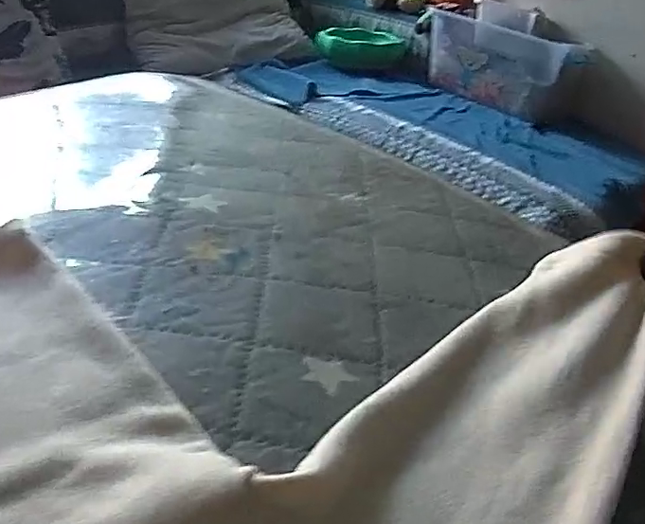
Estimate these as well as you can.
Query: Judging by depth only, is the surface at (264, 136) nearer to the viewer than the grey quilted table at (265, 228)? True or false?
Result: false
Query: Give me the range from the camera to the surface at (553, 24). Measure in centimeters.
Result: about 206.7 cm
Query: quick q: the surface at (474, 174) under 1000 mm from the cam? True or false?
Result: false
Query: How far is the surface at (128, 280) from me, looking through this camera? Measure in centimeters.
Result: about 31.0 cm
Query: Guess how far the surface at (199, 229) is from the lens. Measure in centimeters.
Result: about 36.2 cm
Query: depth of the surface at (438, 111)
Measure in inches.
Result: about 73.0 in
